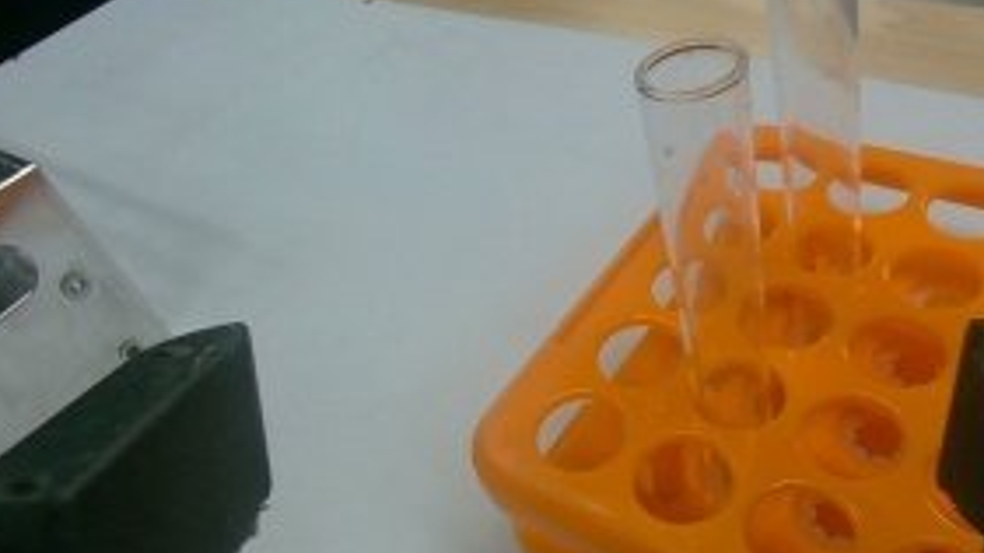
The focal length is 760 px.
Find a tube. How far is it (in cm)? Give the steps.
Position in the image: (695, 71)
Edge pixels: (668, 239), (759, 230)
Size in pixels = sqrt((759 - 668)^2 + (239 - 230)^2) = 91 px
Real size ≈ 1.4 cm
Distance from the camera = focal length * real size / size in pixels = 760 * 1.4 / 91 = 11.7 cm
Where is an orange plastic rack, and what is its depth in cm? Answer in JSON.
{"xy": [779, 540], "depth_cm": 13.1}
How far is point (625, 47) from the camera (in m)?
0.337
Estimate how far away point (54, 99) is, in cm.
41.3
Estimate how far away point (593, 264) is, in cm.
25.3
